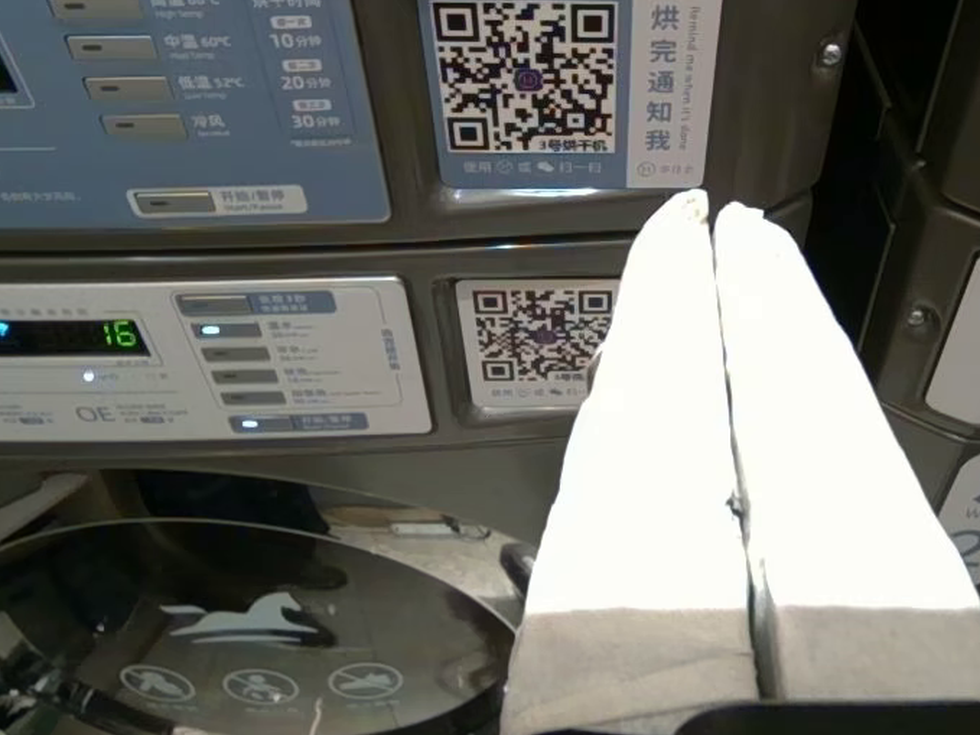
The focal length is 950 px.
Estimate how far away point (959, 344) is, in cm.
44.2
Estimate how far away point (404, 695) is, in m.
0.709
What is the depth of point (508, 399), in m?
0.457
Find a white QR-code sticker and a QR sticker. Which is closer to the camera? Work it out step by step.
White QR-code sticker: at (537, 322), depth ~ 41.9 cm
QR sticker: at (524, 51), depth ~ 32.1 cm
Comparison: 32.1 < 41.9
Answer: QR sticker
